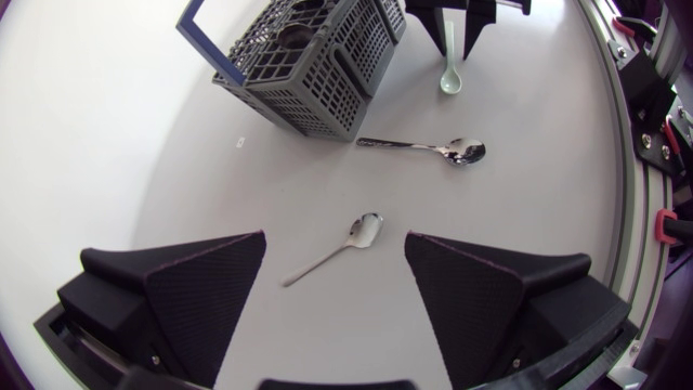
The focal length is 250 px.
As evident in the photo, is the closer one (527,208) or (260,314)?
(527,208)

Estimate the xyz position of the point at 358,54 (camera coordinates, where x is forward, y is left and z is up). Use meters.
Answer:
(0.236, -0.024, 0.129)

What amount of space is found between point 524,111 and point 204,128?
1.810ft

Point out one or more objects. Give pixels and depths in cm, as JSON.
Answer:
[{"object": "longer metal spoon", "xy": [433, 146], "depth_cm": 22.7}, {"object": "basket", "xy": [315, 65], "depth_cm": 19.7}, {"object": "smaller metal spoon", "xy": [367, 229], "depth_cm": 23.0}]

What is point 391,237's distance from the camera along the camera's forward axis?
0.726 feet

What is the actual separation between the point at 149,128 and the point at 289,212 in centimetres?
55.5

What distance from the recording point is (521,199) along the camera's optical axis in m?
0.17

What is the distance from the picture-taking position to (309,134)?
29.9 centimetres

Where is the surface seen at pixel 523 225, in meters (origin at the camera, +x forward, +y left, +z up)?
(0.166, -0.164, -0.043)

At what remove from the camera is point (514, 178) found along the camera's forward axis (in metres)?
0.18

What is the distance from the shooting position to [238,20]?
656mm

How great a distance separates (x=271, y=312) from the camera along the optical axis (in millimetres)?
250

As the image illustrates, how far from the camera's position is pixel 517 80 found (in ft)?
0.67

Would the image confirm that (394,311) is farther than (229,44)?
No

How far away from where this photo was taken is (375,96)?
282 millimetres

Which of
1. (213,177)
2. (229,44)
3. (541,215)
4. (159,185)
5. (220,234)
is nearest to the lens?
(541,215)

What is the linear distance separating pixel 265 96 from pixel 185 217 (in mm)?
313

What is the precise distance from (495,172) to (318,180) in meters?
0.19
